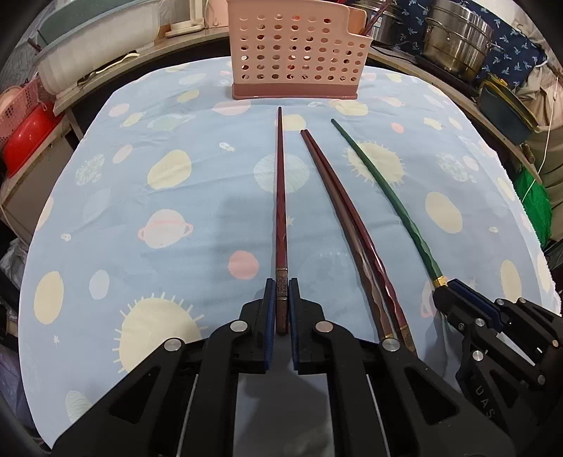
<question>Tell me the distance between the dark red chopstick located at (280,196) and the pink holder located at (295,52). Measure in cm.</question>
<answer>19</answer>
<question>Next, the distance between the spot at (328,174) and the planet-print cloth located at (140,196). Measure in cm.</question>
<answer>17</answer>
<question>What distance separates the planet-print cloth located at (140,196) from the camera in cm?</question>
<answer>16</answer>
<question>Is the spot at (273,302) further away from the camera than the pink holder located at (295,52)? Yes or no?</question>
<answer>no</answer>
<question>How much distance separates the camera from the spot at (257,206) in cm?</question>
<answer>16</answer>
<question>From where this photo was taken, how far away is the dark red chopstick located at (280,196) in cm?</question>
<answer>16</answer>
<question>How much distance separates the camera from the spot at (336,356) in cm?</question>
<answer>6</answer>
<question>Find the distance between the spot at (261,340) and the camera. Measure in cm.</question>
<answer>7</answer>
